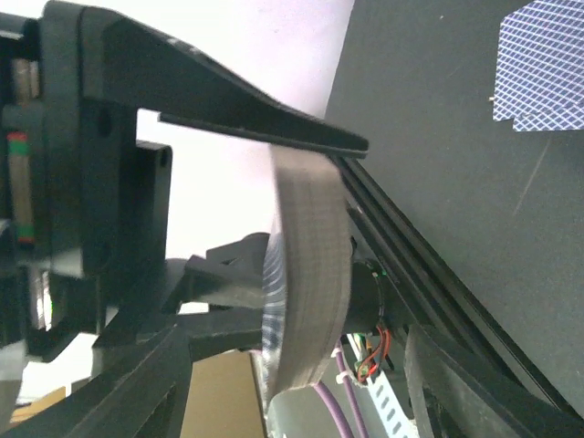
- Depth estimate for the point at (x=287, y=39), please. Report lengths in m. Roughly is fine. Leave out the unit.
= 0.47
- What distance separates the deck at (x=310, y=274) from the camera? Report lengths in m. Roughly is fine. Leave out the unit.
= 0.08
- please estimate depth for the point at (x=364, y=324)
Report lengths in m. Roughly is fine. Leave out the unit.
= 0.30
